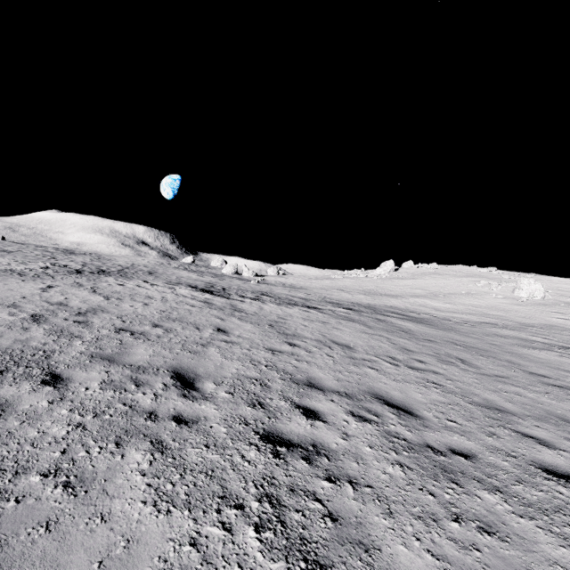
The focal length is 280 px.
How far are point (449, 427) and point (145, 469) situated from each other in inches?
191

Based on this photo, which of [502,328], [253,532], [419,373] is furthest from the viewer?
[502,328]

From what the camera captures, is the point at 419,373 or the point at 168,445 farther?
the point at 419,373

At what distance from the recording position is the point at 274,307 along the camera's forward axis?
1595 centimetres

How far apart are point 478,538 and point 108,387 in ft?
16.7

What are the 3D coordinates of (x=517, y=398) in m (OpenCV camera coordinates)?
(5.73, 2.79, 7.01)

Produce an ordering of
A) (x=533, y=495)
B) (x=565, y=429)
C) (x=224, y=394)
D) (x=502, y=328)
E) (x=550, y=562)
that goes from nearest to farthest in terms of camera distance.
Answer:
(x=550, y=562), (x=533, y=495), (x=224, y=394), (x=565, y=429), (x=502, y=328)

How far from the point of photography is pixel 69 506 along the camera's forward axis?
8.04ft

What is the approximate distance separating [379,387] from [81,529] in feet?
18.3

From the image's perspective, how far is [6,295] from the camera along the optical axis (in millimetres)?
9625

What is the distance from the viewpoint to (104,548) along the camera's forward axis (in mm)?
2162

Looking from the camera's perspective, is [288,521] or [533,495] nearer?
[288,521]

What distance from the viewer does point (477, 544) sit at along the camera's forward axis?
2721mm

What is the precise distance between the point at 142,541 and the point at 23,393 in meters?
3.14

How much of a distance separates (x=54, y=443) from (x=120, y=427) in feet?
2.15

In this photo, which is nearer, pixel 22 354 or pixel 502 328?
pixel 22 354

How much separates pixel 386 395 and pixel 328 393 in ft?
4.31

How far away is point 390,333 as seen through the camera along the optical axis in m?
13.0

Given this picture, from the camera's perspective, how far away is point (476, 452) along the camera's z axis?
170 inches

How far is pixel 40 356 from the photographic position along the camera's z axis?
527cm

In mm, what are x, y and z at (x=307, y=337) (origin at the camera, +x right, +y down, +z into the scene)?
(795, 1855, 9977)

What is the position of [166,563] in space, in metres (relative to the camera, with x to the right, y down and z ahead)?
(-0.88, 2.08, 2.13)

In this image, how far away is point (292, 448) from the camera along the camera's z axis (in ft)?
12.3
